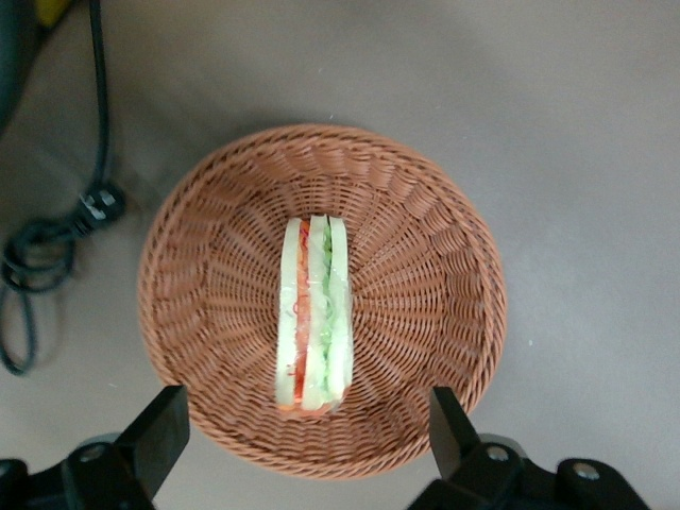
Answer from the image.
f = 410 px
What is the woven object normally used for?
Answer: It is normally used for holding or serving things such as food.
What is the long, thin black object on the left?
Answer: A coiled cable with a plug
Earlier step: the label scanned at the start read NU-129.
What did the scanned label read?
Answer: NU-129
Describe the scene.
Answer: A wrapped sandwich lies in a round, brown woven basket on a plain grey surface. A black cable with a plug is coiled to the left, and two black gripper fingers reach in from the bottom. Part of a dark object with some yellow near it shows in the top left corner.
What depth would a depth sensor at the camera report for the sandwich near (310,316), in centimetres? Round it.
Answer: approximately 29 centimetres
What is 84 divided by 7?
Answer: 12
